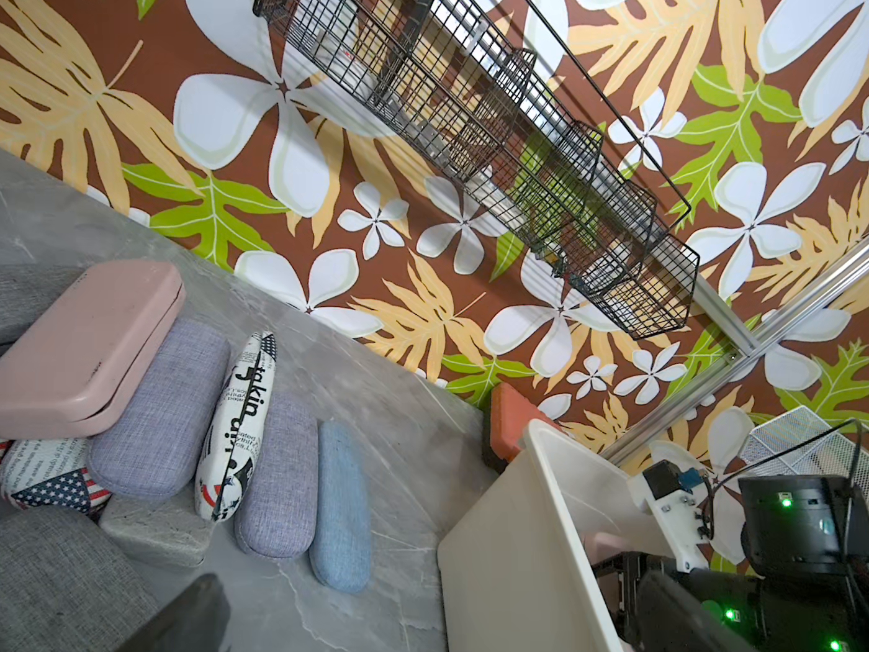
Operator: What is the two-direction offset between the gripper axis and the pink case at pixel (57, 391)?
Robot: To center the pink case at pixel (57, 391) on the tool axis, the gripper moves 0.213m left and 0.034m down.
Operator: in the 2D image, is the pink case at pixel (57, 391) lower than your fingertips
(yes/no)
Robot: No.
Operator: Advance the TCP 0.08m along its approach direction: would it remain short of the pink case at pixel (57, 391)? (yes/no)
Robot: yes
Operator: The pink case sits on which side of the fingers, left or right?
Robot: To reach the pink case, the hand has to go left.
